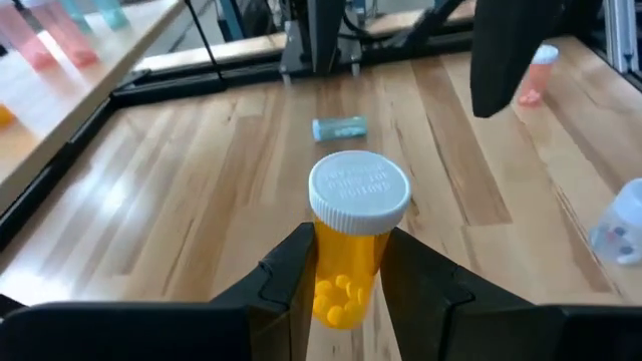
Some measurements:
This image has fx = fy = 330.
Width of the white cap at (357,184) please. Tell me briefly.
Around 2.6 cm across.
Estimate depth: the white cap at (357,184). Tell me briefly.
About 8.6 cm from the camera.
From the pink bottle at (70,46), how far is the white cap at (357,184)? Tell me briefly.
I'd say 35.9 cm.
